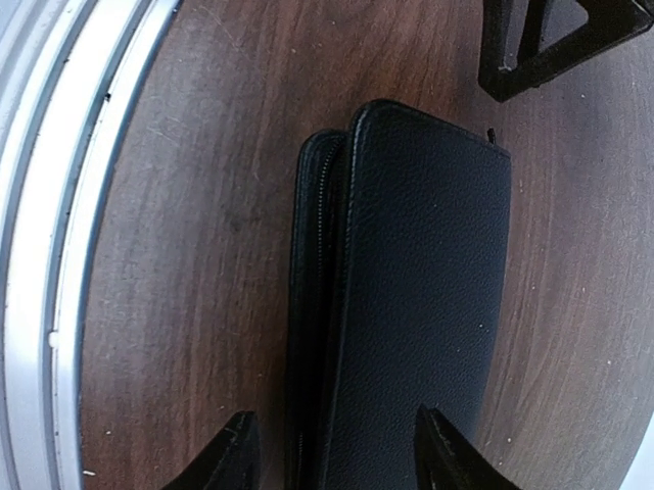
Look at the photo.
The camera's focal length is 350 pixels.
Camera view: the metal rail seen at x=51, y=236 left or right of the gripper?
Left

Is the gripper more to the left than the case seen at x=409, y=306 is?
Yes

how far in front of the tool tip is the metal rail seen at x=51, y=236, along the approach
~1.7 inches

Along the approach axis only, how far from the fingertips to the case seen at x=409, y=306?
~1.7 inches

